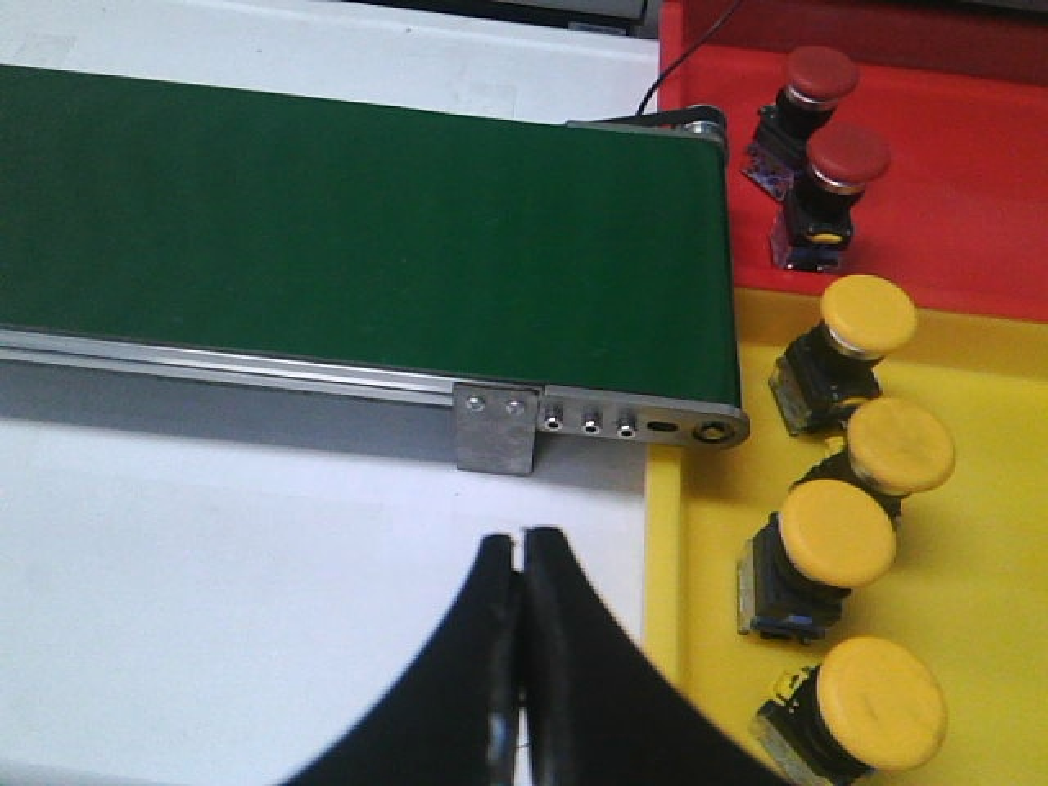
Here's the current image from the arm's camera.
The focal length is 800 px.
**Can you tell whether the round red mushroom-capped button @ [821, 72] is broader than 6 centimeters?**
No.

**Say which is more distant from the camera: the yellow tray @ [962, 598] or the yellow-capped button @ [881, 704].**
The yellow tray.

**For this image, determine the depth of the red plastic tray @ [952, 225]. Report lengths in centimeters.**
46.2 centimeters.

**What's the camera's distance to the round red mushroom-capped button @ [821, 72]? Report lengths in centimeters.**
41.1 centimeters.

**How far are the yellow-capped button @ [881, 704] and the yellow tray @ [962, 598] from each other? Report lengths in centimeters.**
12.6 centimeters.

